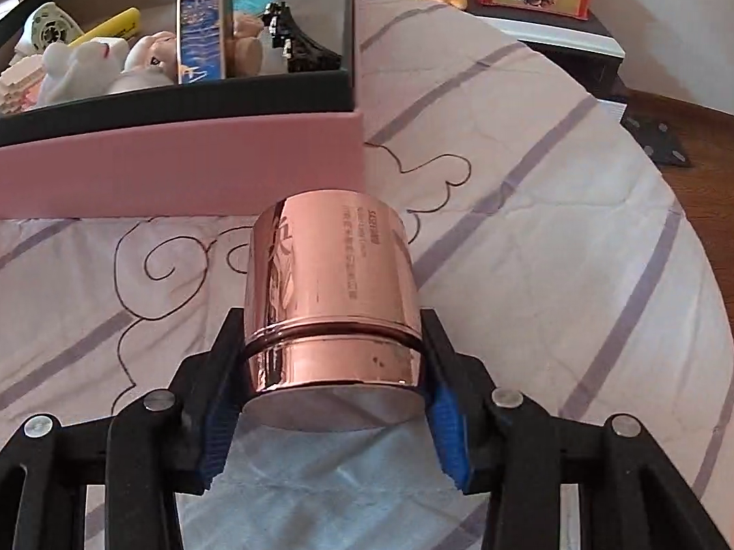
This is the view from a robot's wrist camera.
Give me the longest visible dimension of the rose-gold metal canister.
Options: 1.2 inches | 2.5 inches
2.5 inches

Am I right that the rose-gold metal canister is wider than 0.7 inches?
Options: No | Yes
Yes

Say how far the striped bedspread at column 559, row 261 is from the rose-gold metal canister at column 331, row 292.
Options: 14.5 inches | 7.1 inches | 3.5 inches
3.5 inches

